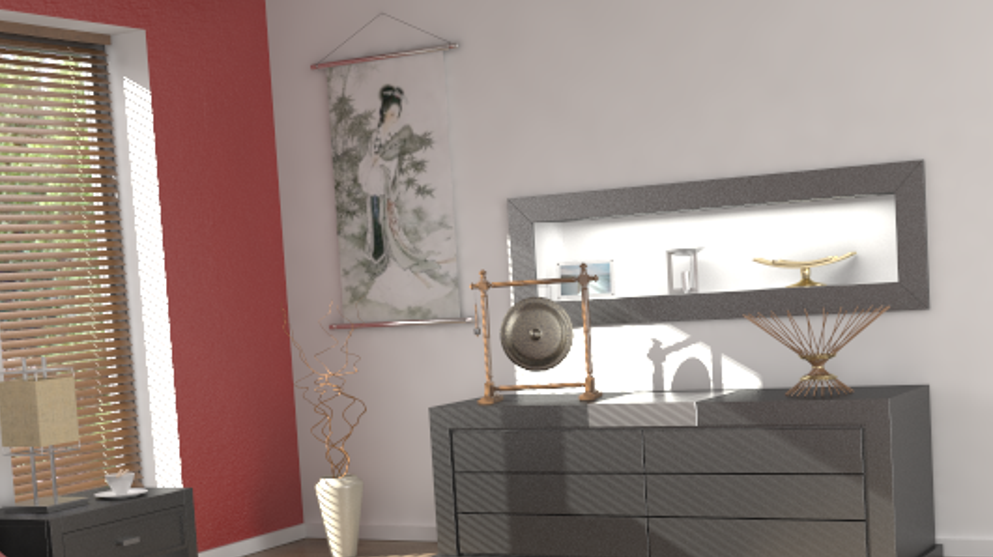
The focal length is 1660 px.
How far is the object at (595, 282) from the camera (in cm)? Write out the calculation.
Edges: (559, 273), (612, 273)
Real span ~ 20.5 cm
Span in pixels = 612 - 559 = 53 px
Depth = focal length * real span / span in pixels = 1660 * 20.5 / 53 = 642.1 cm
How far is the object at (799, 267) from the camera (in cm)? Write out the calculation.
Edges: (754, 261), (856, 254)
Real span ~ 37.3 cm
Span in pixels = sqrt((856 - 754)**2 + (261 - 254)**2) = 102 px
Depth = focal length * real span / span in pixels = 1660 * 37.3 / 102 = 607.0 cm
